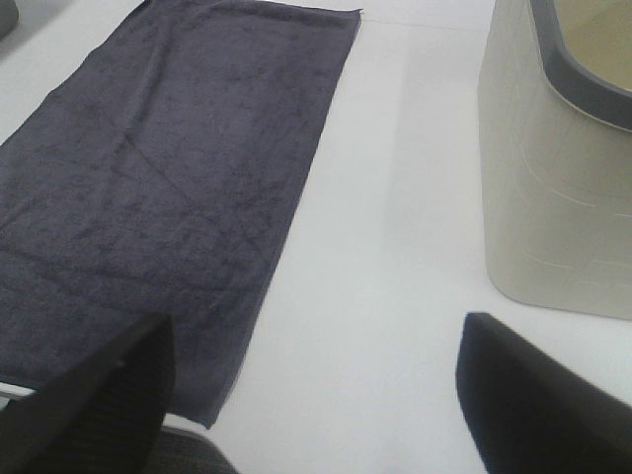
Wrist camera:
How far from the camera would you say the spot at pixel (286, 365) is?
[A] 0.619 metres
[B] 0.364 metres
[B]
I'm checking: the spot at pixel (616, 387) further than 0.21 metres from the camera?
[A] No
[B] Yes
[B]
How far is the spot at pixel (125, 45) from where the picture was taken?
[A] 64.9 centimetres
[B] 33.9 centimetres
[A]
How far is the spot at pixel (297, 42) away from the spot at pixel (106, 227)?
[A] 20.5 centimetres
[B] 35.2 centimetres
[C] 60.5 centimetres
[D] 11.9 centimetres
[B]
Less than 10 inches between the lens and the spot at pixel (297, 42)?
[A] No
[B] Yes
[A]
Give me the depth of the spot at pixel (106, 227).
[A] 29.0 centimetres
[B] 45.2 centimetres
[B]
